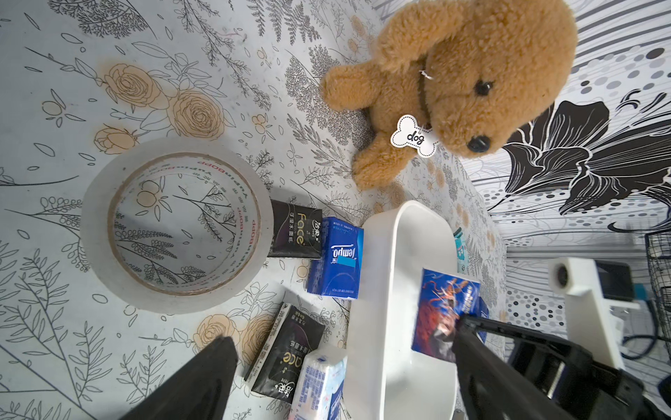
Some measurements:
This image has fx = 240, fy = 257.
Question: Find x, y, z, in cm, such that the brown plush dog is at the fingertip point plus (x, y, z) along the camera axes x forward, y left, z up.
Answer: 8.5, -11.7, 16.5

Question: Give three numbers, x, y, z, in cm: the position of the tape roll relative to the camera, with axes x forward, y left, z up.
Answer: 17.6, 12.0, 0.0

